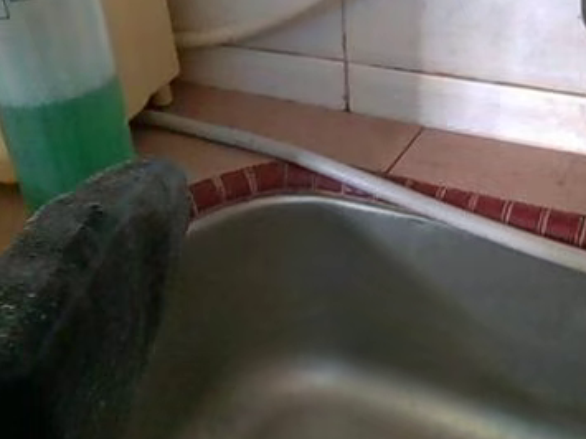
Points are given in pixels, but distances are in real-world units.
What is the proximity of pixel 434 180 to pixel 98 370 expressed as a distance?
12.81 inches

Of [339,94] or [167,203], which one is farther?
[339,94]

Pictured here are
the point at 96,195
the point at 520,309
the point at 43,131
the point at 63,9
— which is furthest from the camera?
the point at 520,309

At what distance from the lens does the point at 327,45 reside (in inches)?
17.08

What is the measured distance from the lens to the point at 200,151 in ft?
1.407

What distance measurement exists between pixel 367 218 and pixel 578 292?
11.9 centimetres

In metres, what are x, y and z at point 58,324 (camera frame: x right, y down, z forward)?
(-0.022, 0.009, 0.064)

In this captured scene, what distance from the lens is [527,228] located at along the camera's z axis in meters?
0.338

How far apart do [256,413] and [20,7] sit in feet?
0.932

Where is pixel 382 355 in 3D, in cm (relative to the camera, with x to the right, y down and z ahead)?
(5.8, 8.6, 43.0)

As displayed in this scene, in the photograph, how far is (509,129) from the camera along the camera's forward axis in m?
0.400

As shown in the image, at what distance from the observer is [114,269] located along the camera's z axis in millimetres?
75

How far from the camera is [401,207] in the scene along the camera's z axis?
0.367m

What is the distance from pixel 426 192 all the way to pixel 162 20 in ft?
0.720

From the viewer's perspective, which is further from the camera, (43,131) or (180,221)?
(43,131)

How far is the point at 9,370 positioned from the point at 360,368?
0.397m

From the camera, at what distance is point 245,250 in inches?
15.90

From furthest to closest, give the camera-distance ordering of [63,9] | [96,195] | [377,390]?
[377,390]
[63,9]
[96,195]

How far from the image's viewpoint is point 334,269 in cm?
40.7

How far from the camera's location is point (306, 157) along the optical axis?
0.396 metres

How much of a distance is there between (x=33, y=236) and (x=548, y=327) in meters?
0.328

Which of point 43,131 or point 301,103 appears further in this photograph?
point 301,103

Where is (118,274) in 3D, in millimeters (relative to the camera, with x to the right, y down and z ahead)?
(-19, 6, 75)
